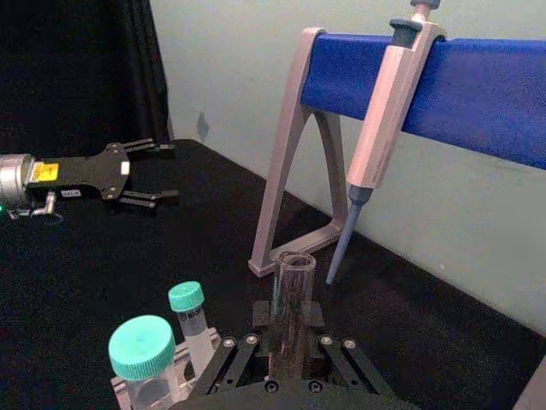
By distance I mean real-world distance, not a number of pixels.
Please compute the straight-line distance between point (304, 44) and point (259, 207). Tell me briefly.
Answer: Estimated: 29.3 centimeters.
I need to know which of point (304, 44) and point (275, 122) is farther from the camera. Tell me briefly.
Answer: Point (275, 122) is deeper.
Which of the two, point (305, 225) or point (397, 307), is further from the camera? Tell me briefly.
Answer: It's point (305, 225).
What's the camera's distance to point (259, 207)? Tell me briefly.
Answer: 56.6 centimeters or so.
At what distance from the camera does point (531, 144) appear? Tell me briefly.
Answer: It's 19.5 centimeters away.
